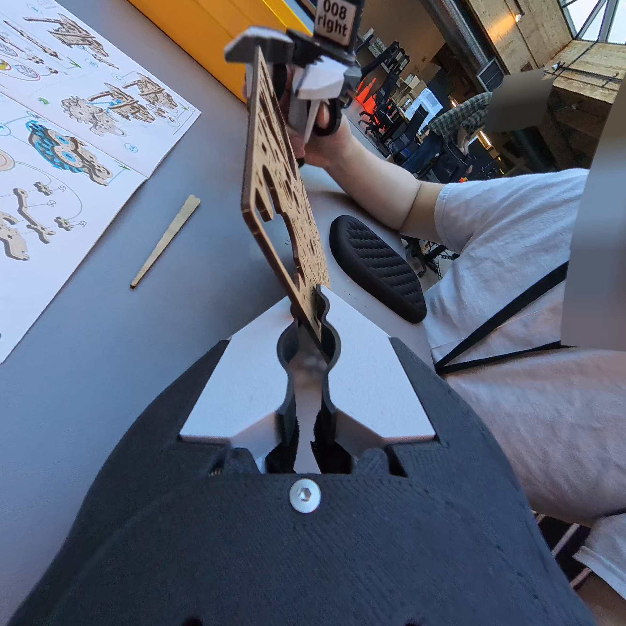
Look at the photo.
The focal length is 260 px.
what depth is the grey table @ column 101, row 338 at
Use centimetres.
Somewhere near 12.6 cm.
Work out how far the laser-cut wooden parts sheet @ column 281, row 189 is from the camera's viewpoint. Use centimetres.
It's about 11.6 cm away.
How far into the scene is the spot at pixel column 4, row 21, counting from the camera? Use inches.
It's roughly 7.2 in from the lens.
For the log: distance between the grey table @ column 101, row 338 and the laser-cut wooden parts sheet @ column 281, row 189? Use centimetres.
Approximately 11.1 cm.
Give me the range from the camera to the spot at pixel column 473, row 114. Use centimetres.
About 249.9 cm from the camera.
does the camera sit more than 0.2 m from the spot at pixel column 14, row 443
no
